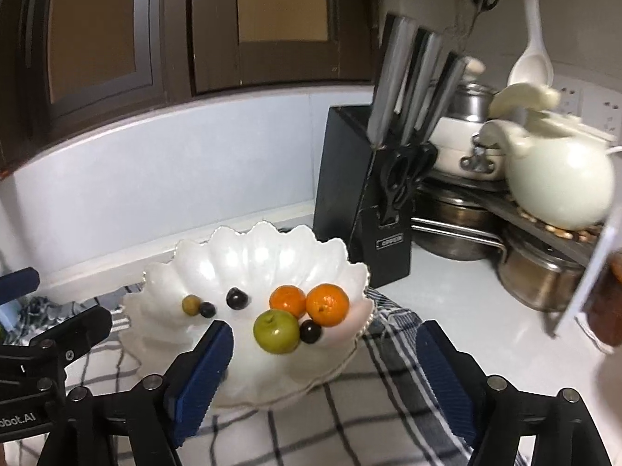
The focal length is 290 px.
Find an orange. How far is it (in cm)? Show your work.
Location: (326, 300)
Endpoints: (315, 286), (339, 322)
Size in the image = √((339 - 315)² + (322 - 286)²) = 43 px
Physical size ≈ 4.7 cm
Distance from the camera = focal length × physical size / size in the image = 290 × 4.7 / 43 = 31.7 cm
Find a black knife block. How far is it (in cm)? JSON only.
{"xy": [349, 201], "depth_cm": 34.2}
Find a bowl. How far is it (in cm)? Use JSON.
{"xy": [264, 258], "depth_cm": 40.3}
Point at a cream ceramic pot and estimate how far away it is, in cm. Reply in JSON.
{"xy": [560, 167], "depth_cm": 22.3}
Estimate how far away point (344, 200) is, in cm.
35.3
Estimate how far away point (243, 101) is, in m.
0.372
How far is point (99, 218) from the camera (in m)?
0.343
